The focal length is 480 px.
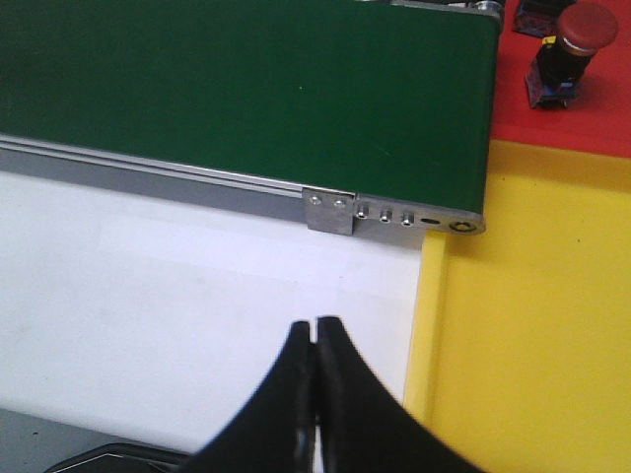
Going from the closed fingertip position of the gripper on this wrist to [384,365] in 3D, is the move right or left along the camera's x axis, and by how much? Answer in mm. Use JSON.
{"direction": "right", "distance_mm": 43}

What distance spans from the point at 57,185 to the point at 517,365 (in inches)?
14.46

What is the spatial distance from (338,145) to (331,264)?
0.093 metres

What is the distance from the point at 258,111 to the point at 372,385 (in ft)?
0.853

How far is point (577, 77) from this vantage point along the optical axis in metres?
0.345

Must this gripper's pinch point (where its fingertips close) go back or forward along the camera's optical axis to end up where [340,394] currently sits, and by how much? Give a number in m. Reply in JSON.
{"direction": "back", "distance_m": 0.037}

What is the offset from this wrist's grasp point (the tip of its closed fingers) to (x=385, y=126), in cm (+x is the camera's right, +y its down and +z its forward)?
(4.1, -9.5, 19.0)

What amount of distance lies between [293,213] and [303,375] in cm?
28.7

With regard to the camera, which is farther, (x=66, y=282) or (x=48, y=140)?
(x=66, y=282)

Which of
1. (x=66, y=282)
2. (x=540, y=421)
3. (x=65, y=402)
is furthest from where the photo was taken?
(x=66, y=282)

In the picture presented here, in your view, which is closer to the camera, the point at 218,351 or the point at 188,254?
the point at 218,351

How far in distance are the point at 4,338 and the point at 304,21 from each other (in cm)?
31.0

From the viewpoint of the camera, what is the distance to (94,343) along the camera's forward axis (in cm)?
34.3

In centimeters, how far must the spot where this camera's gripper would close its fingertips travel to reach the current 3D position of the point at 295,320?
22.8

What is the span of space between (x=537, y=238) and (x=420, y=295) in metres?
0.098

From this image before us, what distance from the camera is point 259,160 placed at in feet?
1.002

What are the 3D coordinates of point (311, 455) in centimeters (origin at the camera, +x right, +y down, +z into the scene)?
(-0.1, 3.2, 6.8)

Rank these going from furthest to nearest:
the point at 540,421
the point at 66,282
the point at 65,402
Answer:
1. the point at 66,282
2. the point at 65,402
3. the point at 540,421

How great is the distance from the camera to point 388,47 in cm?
32.7

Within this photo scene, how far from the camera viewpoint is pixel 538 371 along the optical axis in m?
0.314

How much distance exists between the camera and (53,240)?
373mm

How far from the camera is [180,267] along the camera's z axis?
36.0 centimetres

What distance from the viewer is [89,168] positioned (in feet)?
1.282

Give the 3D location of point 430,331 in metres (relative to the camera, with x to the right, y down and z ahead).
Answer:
(0.071, 0.068, 0.310)

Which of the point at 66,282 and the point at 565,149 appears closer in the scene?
the point at 565,149

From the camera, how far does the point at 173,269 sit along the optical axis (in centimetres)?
35.9

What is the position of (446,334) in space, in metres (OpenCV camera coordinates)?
(0.086, 0.073, 0.327)
